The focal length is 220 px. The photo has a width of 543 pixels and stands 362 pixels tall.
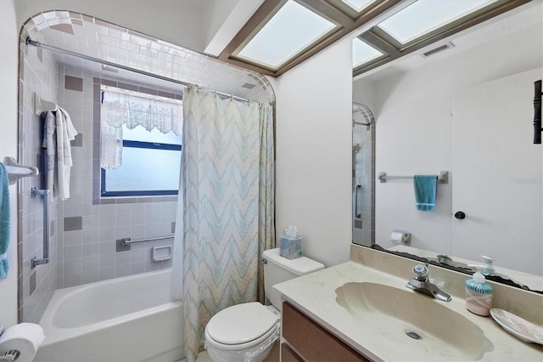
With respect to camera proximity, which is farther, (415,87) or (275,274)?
(275,274)

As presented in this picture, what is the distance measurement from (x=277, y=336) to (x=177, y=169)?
6.73 feet

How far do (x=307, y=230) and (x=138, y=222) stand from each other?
180cm

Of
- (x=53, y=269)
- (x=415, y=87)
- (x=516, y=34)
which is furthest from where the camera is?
(x=53, y=269)

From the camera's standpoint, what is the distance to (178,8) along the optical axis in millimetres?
1643

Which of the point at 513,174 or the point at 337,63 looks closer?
the point at 513,174

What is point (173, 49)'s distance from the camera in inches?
66.2

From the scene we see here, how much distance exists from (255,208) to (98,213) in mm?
1562

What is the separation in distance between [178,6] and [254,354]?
95.1 inches

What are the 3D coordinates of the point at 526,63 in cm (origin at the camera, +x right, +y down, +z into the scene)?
(96, -44, 83)

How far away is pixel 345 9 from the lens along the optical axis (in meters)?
1.23

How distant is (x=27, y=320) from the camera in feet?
4.20

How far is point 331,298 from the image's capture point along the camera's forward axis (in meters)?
0.95

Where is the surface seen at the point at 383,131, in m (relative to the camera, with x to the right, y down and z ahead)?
(0.66, -0.29, 1.29)

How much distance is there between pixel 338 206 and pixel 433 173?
572 mm

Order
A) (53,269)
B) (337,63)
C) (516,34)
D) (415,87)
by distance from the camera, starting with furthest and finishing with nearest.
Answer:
(53,269) → (337,63) → (415,87) → (516,34)

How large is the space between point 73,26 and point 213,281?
2029mm

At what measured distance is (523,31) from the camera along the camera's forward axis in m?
0.83

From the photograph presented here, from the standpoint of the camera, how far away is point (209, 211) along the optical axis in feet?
5.82

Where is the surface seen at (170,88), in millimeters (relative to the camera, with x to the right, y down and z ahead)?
(-1117, -1023, 2432)

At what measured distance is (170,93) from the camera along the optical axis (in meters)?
2.47

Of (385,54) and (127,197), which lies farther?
(127,197)

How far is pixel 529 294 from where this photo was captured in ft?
2.59
